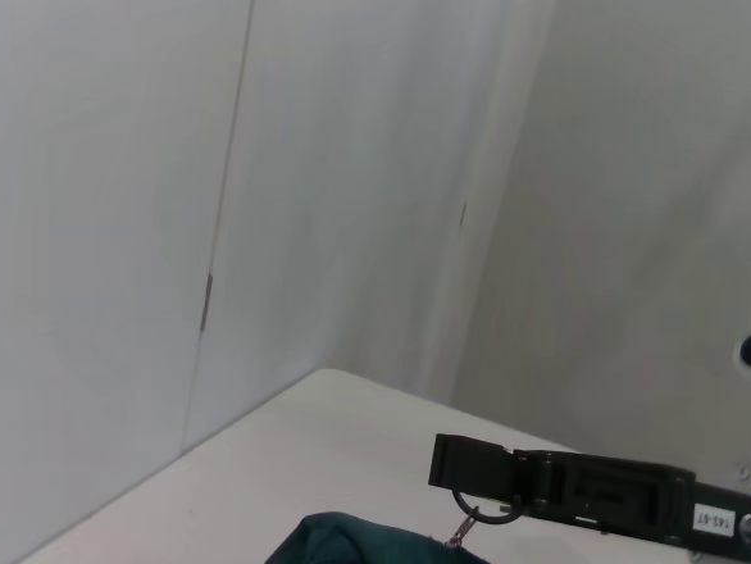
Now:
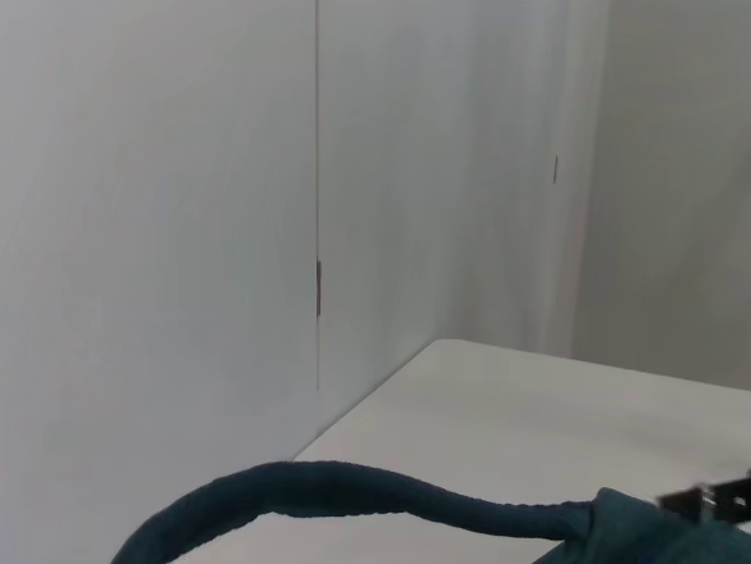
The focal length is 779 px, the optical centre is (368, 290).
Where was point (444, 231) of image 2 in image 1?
[344, 261]
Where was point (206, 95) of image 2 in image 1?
[117, 88]
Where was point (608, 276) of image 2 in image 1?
[494, 325]
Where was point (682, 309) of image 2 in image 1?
[557, 368]
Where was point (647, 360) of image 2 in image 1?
[518, 412]
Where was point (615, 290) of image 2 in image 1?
[499, 340]
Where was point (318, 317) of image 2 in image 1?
[200, 333]
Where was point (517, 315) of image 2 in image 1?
[402, 353]
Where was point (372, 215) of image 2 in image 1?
[274, 237]
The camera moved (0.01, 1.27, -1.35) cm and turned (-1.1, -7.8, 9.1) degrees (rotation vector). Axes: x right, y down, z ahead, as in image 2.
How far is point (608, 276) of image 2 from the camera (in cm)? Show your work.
Same point in image 1: (494, 325)
Lens distortion: small
Corrected for the turn = (494, 325) rotated by (1.1, 7.8, -9.1) degrees = (608, 281)
Parallax in y = 281 - 276 = 5 px, too small to triangulate
Depth by eye: about 162.6 cm
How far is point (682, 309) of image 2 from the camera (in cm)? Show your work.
Same point in image 1: (557, 368)
Lens distortion: small
Corrected for the turn = (557, 368) rotated by (1.1, 7.8, -9.1) degrees = (682, 315)
Parallax in y = 315 - 309 = 6 px, too small to triangulate
Depth by eye: about 156.5 cm
